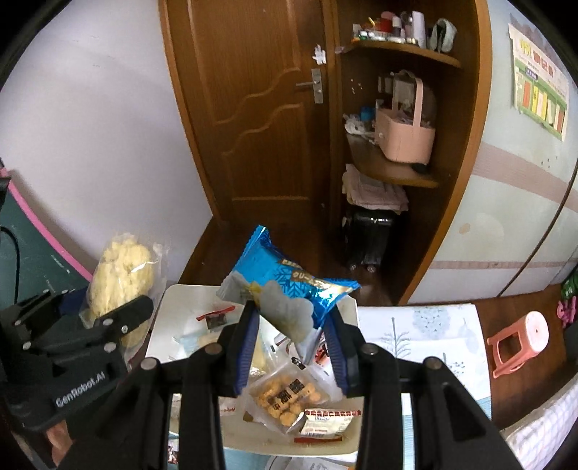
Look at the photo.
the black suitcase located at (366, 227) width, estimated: 22.1 cm
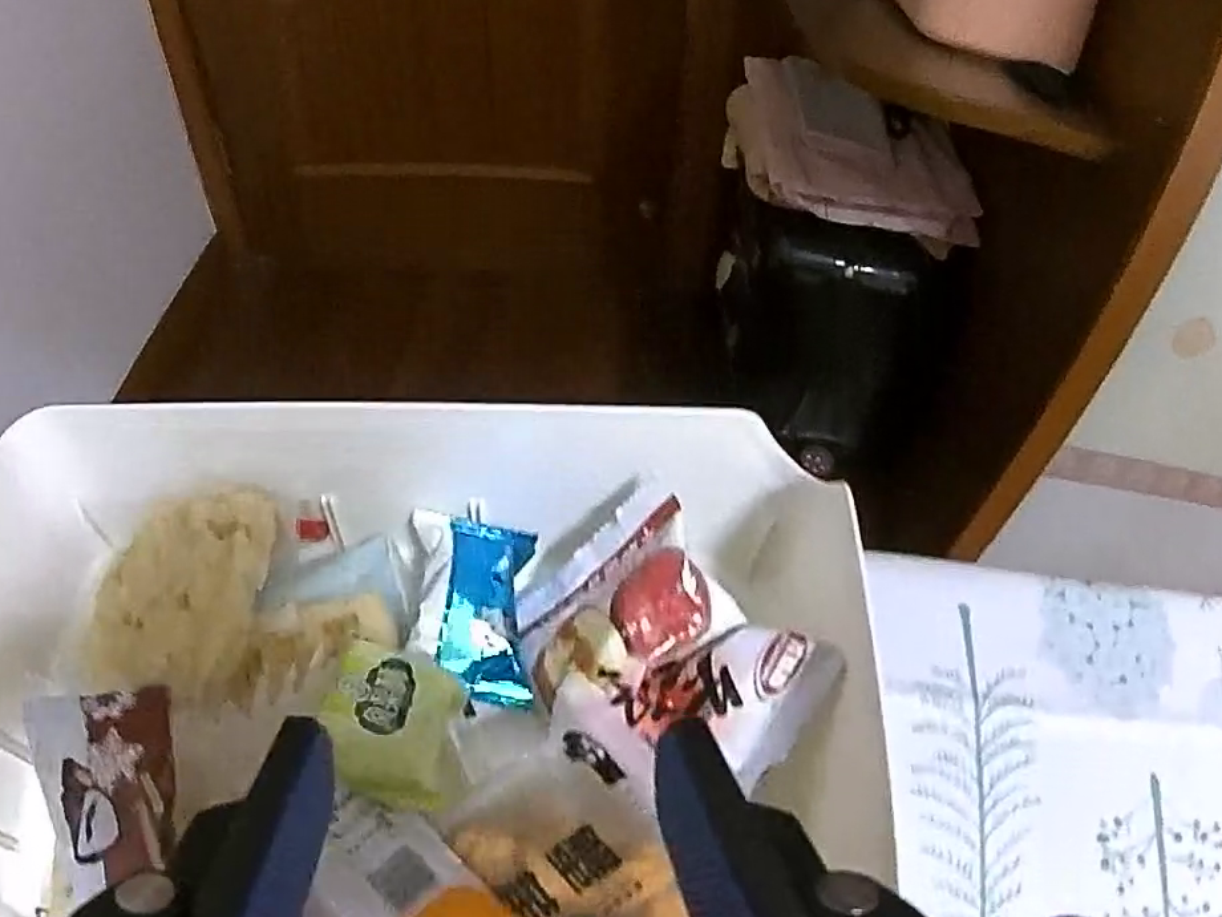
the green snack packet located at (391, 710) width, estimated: 4.0 cm
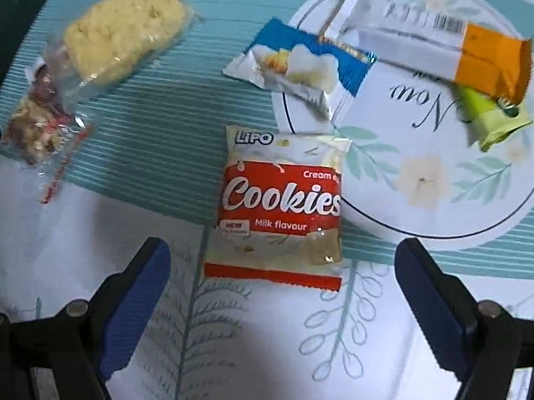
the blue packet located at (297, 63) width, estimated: 3.6 cm
